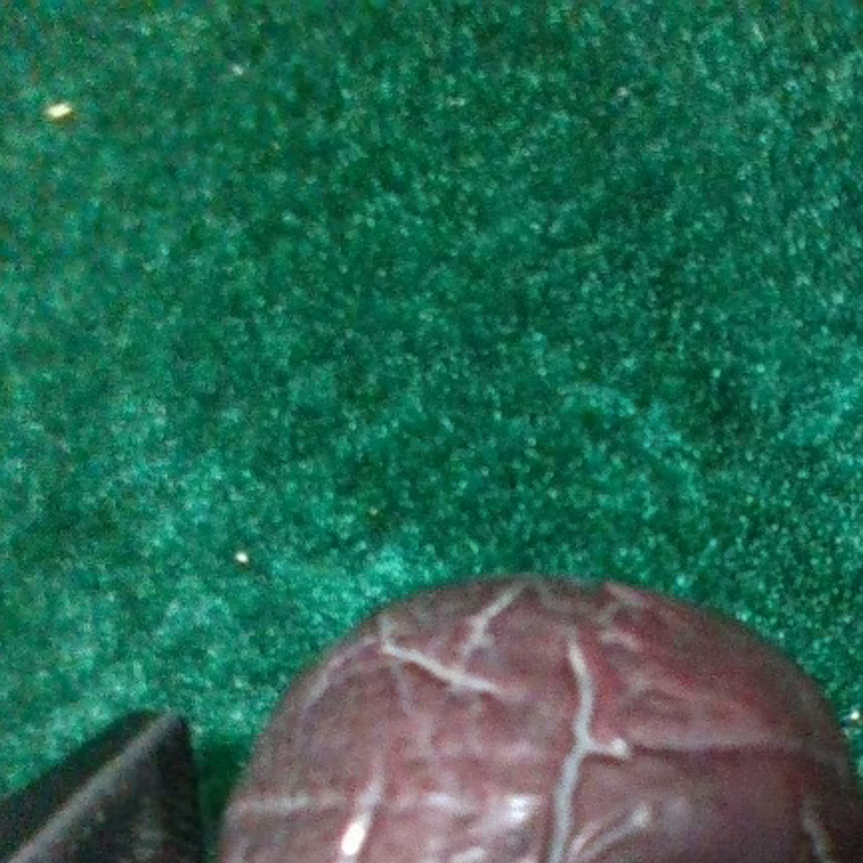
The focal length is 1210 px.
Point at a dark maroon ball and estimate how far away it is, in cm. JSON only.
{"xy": [527, 766], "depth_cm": 8.2}
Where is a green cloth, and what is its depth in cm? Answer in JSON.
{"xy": [824, 327], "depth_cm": 12.6}
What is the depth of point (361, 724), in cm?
8.8
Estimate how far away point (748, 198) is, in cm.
12.4
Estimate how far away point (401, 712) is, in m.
0.087
